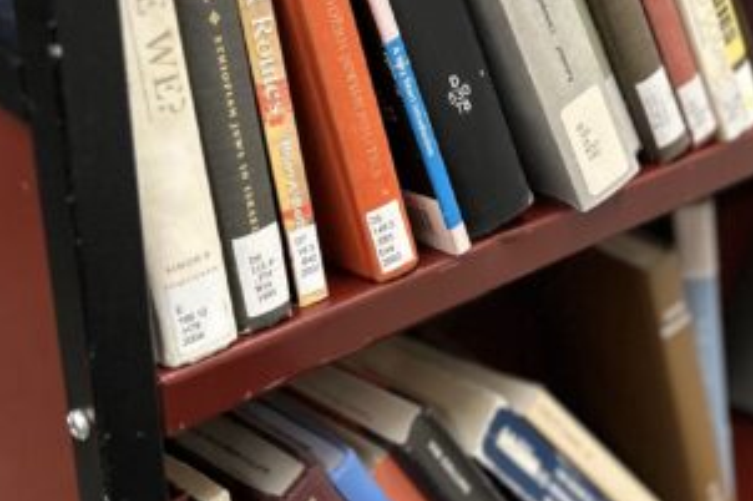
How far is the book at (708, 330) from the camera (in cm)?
101.6
